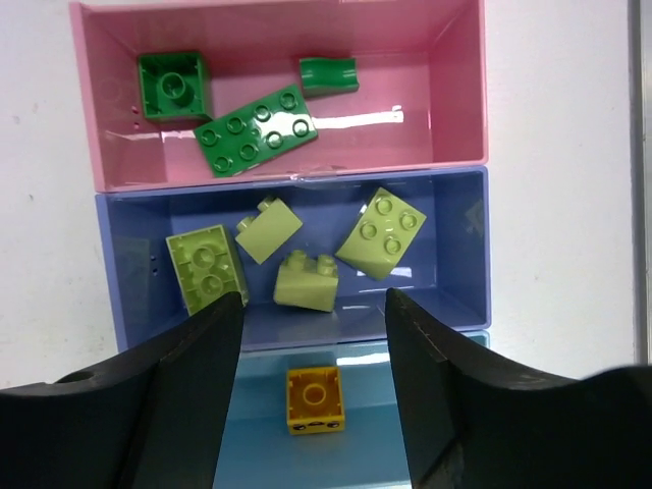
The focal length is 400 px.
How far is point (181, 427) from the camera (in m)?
0.088
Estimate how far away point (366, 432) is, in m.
0.233
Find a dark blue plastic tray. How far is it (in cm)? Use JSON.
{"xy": [442, 270], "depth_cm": 24.0}
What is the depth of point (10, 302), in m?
0.240
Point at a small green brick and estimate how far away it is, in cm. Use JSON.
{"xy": [390, 223], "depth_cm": 22.2}
